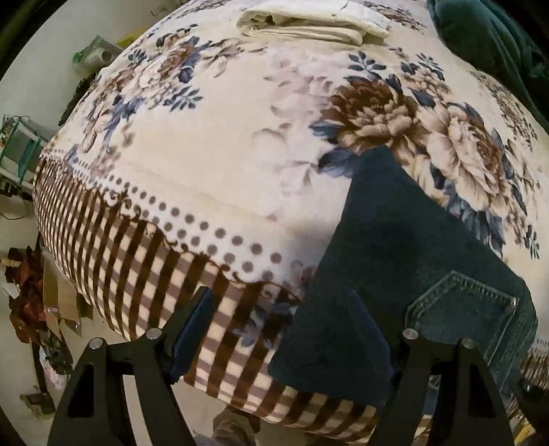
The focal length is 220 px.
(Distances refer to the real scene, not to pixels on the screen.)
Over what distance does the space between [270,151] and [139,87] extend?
13.56 inches

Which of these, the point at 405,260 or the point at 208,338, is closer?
the point at 405,260

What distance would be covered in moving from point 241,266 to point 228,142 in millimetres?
143

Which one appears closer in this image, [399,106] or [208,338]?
[208,338]

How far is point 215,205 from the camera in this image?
0.217 meters

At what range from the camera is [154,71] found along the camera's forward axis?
1.042ft

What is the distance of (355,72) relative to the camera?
0.256m

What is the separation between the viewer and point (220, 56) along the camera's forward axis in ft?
0.954

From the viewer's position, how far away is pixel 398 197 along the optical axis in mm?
167

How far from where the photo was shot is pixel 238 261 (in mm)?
201

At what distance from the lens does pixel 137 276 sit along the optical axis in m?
0.207

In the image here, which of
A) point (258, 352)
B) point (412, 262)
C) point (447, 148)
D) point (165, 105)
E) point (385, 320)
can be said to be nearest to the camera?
point (385, 320)

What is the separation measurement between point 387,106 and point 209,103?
9.64 inches

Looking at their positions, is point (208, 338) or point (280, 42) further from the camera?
point (280, 42)

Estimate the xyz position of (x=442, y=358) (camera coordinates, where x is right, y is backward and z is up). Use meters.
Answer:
(0.060, -0.048, -0.048)

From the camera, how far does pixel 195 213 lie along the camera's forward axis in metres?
0.217

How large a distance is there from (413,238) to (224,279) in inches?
6.87

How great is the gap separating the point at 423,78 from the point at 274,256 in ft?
1.289

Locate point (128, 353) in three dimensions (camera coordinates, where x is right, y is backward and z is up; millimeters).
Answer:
(-57, -58, -50)

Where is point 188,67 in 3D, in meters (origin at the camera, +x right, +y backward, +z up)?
(-0.156, -0.295, 0.281)

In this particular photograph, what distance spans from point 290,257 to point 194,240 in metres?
0.099

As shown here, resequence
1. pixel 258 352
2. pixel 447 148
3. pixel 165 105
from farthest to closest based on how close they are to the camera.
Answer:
pixel 165 105
pixel 447 148
pixel 258 352

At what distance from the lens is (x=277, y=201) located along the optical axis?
0.213 meters
